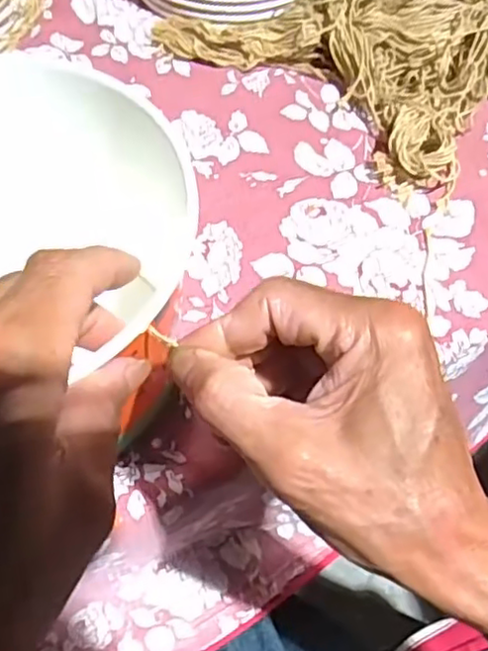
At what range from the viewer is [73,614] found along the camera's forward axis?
15.67 inches

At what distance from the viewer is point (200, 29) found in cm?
50.5

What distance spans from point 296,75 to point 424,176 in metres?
0.142

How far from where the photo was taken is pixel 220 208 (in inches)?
16.97

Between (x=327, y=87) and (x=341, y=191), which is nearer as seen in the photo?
(x=341, y=191)

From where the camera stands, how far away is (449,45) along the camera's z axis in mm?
465

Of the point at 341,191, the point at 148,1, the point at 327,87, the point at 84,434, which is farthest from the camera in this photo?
the point at 148,1

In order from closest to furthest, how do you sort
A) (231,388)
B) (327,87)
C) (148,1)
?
(231,388), (327,87), (148,1)

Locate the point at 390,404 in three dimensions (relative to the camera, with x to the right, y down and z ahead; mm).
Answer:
(47, 25, 209)

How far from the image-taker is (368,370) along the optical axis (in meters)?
0.213

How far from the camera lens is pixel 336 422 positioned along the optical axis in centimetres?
21.4

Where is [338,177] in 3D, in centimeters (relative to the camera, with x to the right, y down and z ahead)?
(6.4, -10.1, 44.5)

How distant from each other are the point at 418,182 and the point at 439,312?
10.1 centimetres

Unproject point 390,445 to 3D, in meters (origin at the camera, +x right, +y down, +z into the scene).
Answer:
(0.047, 0.039, 0.208)

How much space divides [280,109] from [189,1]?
5.41 inches

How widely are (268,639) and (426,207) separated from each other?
308mm

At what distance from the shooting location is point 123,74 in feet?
1.643

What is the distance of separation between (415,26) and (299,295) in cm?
33.4

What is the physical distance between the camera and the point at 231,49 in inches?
19.74

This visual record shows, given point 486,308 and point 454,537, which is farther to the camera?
point 486,308

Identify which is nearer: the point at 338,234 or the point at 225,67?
the point at 338,234

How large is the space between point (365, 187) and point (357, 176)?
0.011 metres

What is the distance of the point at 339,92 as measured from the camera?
1.601 feet
